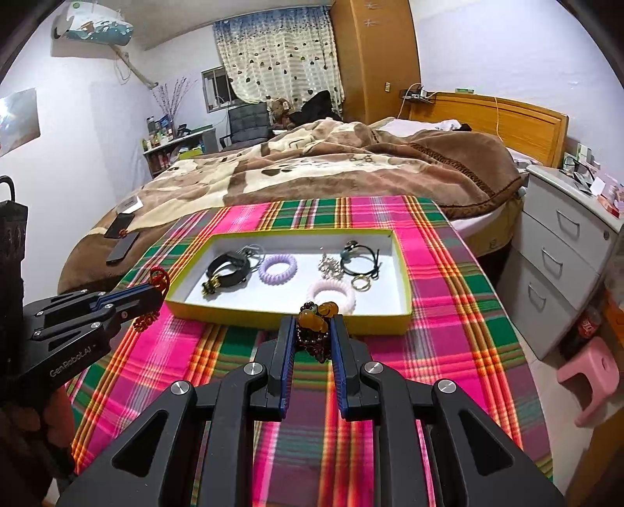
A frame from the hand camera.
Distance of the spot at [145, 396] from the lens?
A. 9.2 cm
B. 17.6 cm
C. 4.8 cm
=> B. 17.6 cm
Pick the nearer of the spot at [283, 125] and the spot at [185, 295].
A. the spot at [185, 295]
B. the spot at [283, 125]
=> A. the spot at [185, 295]
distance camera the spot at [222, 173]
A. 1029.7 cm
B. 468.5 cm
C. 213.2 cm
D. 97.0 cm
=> D. 97.0 cm
